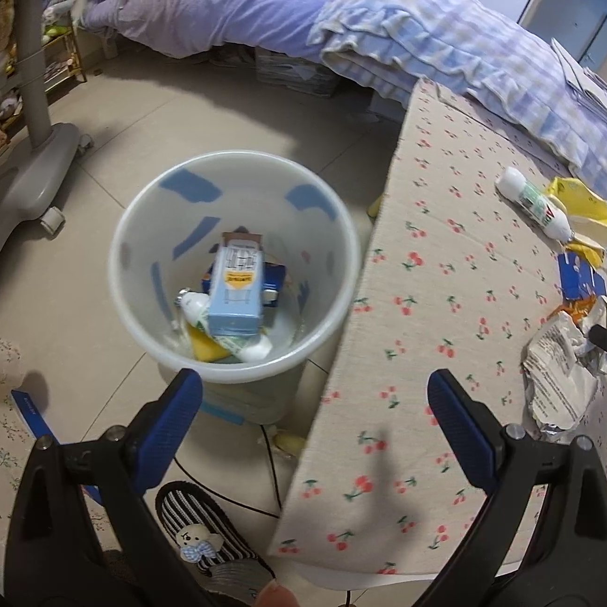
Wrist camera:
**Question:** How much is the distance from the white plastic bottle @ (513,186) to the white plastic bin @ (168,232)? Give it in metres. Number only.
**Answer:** 0.357

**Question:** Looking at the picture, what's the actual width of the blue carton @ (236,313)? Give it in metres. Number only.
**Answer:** 0.049

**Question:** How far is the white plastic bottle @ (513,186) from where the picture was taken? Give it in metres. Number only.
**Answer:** 0.239

